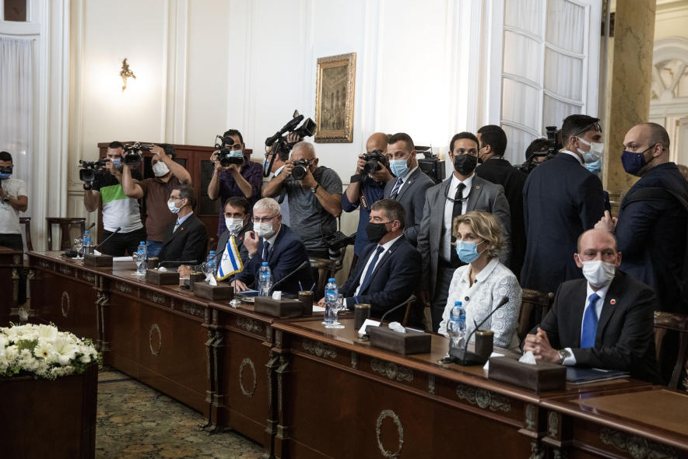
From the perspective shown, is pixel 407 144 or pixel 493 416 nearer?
pixel 493 416

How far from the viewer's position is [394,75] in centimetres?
675

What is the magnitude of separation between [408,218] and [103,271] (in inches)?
88.4

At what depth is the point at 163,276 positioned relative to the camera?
477 cm

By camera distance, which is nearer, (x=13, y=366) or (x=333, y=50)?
(x=13, y=366)

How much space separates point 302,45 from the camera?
805cm

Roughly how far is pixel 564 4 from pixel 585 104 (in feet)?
2.63

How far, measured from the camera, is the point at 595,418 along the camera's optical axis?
2.15 metres

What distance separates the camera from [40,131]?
8125 millimetres

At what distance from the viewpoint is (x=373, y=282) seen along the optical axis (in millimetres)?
4103

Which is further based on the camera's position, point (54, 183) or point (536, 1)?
point (54, 183)

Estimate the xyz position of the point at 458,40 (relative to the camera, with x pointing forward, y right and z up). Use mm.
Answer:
(5942, 906, 1489)

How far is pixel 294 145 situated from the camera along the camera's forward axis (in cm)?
558

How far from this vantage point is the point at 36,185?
815cm

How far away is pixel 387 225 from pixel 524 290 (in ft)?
2.61

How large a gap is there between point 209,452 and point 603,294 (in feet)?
6.73

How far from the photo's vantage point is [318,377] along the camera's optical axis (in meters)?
3.37

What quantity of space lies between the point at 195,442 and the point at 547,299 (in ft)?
6.32

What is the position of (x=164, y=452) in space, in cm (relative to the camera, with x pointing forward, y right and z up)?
(371, -89, -110)

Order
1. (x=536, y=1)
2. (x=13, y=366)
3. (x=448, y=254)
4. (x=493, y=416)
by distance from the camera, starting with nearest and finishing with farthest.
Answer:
1. (x=493, y=416)
2. (x=13, y=366)
3. (x=448, y=254)
4. (x=536, y=1)

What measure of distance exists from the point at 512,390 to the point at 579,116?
2033mm

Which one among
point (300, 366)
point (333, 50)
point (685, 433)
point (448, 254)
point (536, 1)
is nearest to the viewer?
point (685, 433)

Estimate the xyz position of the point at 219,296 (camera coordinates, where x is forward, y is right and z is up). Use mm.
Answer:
(4177, -689, -374)
